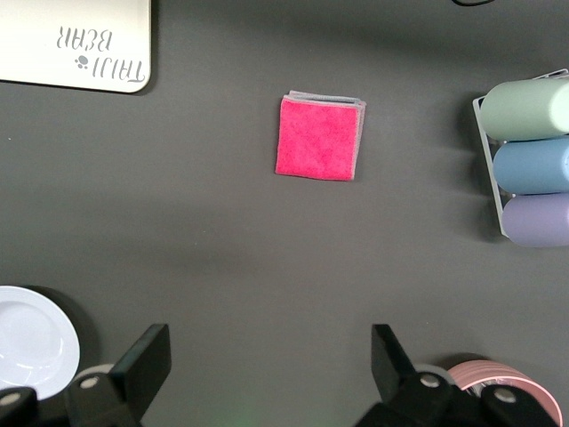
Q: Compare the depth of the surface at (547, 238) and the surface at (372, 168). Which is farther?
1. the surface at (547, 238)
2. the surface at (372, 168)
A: 2. the surface at (372, 168)
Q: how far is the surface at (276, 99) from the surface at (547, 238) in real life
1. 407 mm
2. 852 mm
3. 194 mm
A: 1. 407 mm
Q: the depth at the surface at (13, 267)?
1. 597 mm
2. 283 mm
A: 1. 597 mm
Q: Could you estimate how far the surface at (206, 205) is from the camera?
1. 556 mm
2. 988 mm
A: 1. 556 mm
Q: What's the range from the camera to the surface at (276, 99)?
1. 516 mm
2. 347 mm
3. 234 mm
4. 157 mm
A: 1. 516 mm
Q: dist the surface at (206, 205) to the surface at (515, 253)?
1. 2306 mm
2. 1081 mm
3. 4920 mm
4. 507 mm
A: 4. 507 mm
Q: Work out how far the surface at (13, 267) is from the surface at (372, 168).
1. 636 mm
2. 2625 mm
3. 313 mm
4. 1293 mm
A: 1. 636 mm
